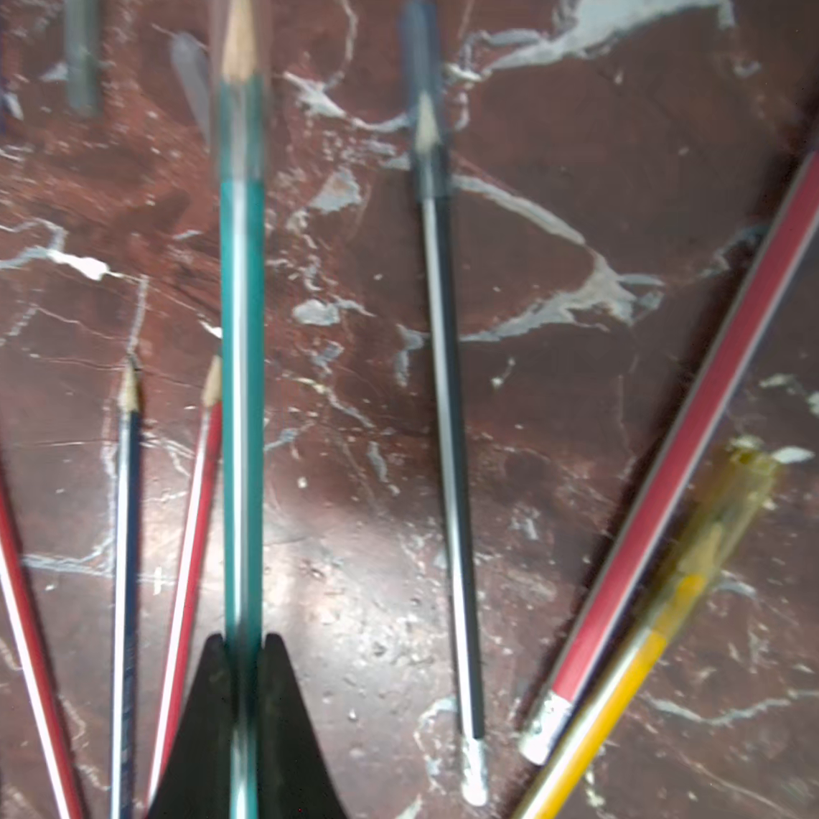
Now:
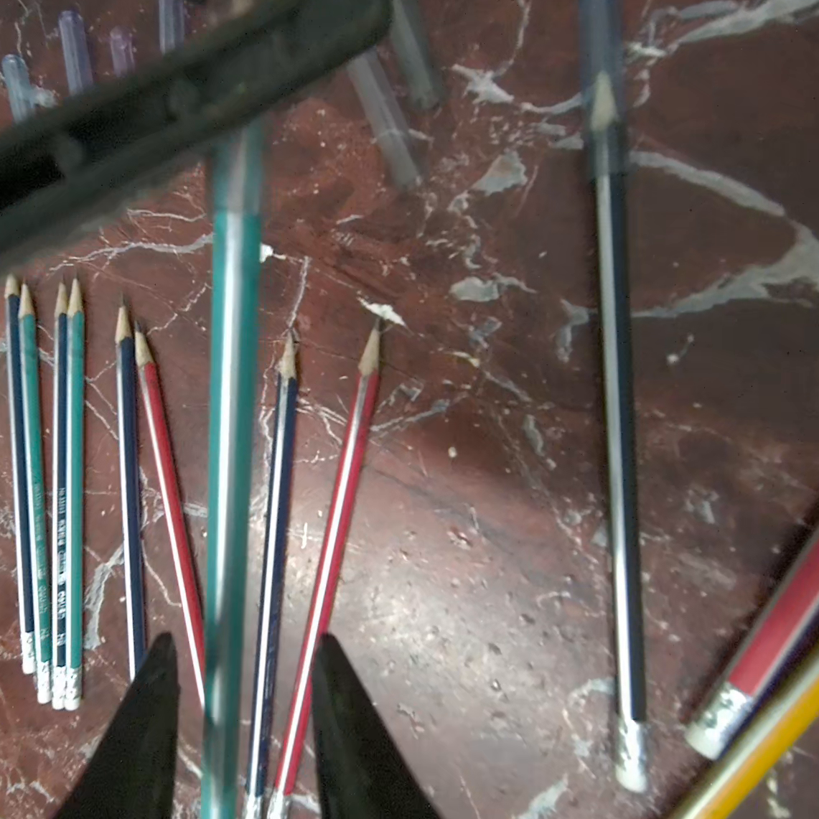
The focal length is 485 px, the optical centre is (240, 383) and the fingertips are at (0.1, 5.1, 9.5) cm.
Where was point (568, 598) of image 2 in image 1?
[414, 623]
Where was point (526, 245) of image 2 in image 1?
[362, 266]
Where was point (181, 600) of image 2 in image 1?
[24, 664]
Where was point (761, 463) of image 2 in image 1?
[572, 479]
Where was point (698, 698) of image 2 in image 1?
[528, 706]
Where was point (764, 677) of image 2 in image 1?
[580, 682]
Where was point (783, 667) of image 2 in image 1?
[595, 670]
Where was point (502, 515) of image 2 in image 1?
[351, 545]
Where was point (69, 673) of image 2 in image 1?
out of view
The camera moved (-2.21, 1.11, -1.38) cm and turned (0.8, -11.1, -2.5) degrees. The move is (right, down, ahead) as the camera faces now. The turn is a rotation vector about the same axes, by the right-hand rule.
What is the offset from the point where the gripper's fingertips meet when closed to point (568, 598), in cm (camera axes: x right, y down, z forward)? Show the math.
In image 1: (414, 623)
Lens distortion: small
Without the rotation = (414, 623) rotated by (-0.8, 11.1, 2.5) degrees = (519, 665)
Disparity in y = 665 − 598 = 67 px
Pixels from centre = 665 − 383 = 282 px
Depth = (focal length × move down − pixels from centre × move ahead) ÷ disparity = (485 × 1.11 − 282 × (-1.38)) ÷ 67 = (538.35 − (-389.16)) ÷ 67 = 927.51 ÷ 67 = 13.8 cm
Right of the camera ≈ 9.3 cm
Down from the camera ≈ 5.7 cm
From the fingertips = (right, down, depth) − fingertips = (9.3, 5.7, 13.8) − (0.1, 5.1, 9.5) = (9.2, 0.6, 4.3) cm
Between the fingers? no
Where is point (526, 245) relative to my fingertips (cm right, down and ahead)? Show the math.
In image 1: (362, 266)
Lens distortion: small
Without the rotation = (362, 266) rotated by (-0.8, 11.1, 2.5) degrees = (473, 273)
Disparity in x = 473 − 526 = -53 px
Pixels from centre = 473 − 240 = 233 px
Depth = (focal length × move right − pixels from centre × move ahead) ÷ disparity = (485 × (-2.21) − 233 × (-1.38)) ÷ (-53) = (-1071.85 − (-321.54)) ÷ (-53) = -750.31 ÷ (-53) = 14.2 cm
Right of the camera ≈ 8.4 cm
Down from the camera ≈ -3.8 cm
From the fingertips = (right, down, depth) − fingertips = (8.4, -3.8, 14.2) − (0.1, 5.1, 9.5) = (8.3, -8.9, 4.7) cm
Between the fingers? no
